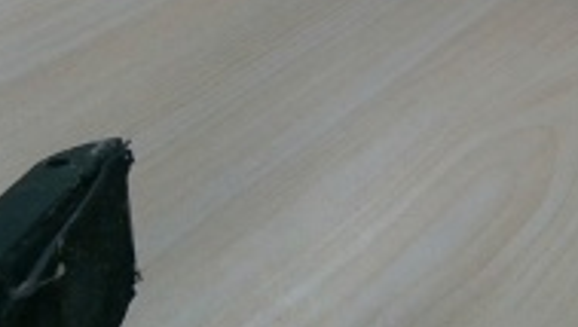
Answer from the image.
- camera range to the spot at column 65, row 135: 20 cm
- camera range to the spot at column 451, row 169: 19 cm
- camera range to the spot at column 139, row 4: 24 cm
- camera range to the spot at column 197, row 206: 18 cm
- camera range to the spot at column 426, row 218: 18 cm
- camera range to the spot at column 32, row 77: 21 cm
